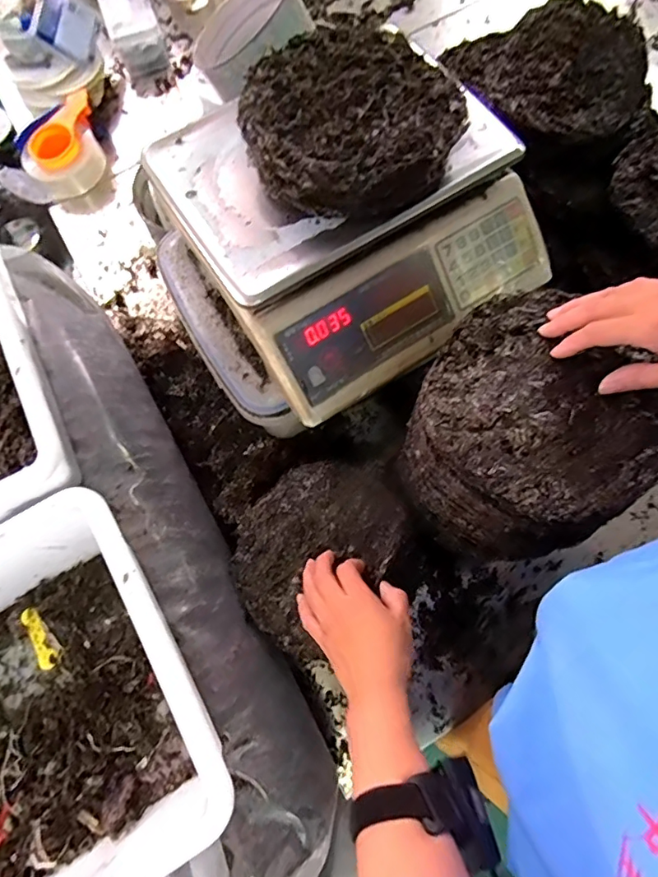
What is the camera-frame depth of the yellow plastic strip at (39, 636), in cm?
48.1
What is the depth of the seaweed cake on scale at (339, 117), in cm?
46.8
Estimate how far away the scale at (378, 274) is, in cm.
53.4
